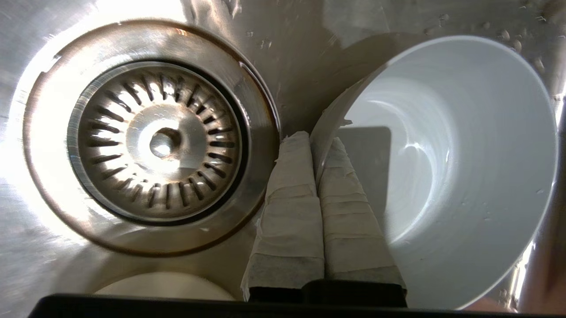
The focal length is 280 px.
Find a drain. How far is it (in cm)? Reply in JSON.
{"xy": [156, 141], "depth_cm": 14.3}
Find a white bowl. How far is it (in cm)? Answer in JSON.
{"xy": [451, 130], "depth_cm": 16.6}
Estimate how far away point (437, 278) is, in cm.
15.6
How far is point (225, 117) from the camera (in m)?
0.147
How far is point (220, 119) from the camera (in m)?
0.147
